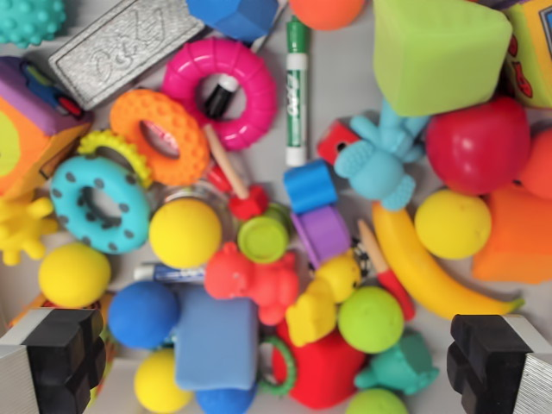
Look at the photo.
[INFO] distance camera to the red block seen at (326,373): 418 millimeters
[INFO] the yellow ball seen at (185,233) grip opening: 61 millimeters
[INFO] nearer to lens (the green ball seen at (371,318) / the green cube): the green cube
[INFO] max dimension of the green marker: 119 millimeters
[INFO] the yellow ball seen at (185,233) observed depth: 365 millimeters
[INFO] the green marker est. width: 18 millimeters
